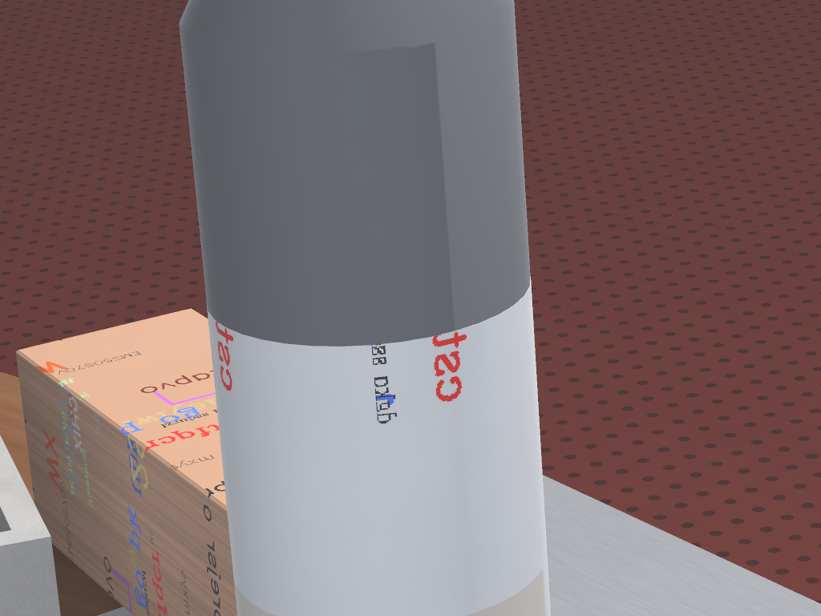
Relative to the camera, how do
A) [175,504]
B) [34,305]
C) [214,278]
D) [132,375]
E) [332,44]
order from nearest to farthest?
[332,44], [214,278], [175,504], [132,375], [34,305]

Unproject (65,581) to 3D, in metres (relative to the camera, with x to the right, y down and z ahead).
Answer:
(-0.119, 0.094, 0.995)

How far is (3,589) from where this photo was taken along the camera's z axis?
84.1 cm

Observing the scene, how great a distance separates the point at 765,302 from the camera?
11.619 feet

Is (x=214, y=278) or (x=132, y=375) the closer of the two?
(x=214, y=278)

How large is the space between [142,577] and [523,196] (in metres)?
0.243

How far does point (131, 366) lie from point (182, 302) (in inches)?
106.99

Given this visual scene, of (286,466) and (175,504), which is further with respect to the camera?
(175,504)

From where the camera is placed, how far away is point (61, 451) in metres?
0.988

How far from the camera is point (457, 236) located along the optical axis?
2.427 feet

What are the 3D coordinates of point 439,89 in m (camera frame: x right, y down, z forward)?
(0.007, -0.055, 0.725)

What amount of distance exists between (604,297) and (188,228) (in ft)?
2.233

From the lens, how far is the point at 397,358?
0.743 meters

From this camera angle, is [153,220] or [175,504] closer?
[175,504]

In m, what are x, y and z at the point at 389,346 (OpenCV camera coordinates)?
(-0.005, 0.010, 0.742)

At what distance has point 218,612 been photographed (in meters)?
0.888

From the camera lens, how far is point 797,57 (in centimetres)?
461.3

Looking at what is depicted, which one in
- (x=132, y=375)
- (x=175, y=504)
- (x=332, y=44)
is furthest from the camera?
(x=132, y=375)

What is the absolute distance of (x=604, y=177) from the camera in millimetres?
4075

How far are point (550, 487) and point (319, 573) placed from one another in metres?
0.282

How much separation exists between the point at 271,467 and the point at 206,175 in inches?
3.12

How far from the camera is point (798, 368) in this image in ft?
10.908

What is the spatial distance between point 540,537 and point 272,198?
13.0 centimetres
